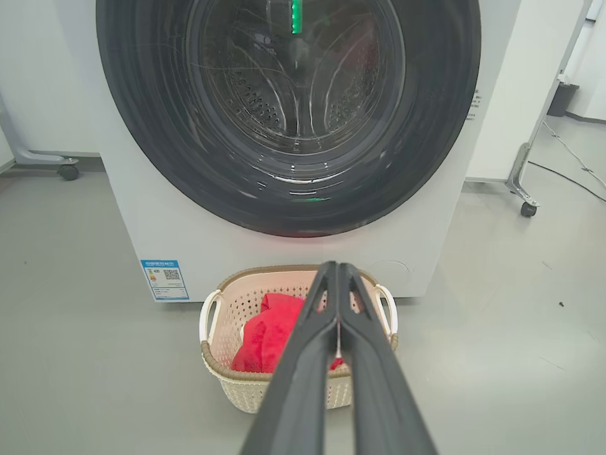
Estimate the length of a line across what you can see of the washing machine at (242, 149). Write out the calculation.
Physical size ≈ 54.7 cm
Edges: (98, 149), (473, 149)
Apparent size = 473 − 98 = 375 px
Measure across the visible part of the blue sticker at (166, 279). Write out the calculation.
Physical size ≈ 6.5 cm
Edges: (149, 284), (182, 275)
Apparent size = √((182 − 149)² + (284 − 275)²) = 34 px
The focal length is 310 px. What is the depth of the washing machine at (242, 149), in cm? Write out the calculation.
Depth = focal length × physical size / apparent size = 310 × 54.7 / 375 = 45.2 cm
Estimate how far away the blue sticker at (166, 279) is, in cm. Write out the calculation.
Depth = focal length × physical size / apparent size = 310 × 6.5 / 34 = 59.3 cm
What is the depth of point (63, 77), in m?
0.903
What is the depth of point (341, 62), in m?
0.431
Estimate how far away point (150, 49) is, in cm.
35.2
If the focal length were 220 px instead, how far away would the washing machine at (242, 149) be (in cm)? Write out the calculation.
Depth = focal length × physical size / apparent size = 220 × 54.7 / 375 = 32.1 cm
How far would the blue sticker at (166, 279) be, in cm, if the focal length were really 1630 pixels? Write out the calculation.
Depth = focal length × physical size / apparent size = 1630 × 6.5 / 34 = 311.6 cm
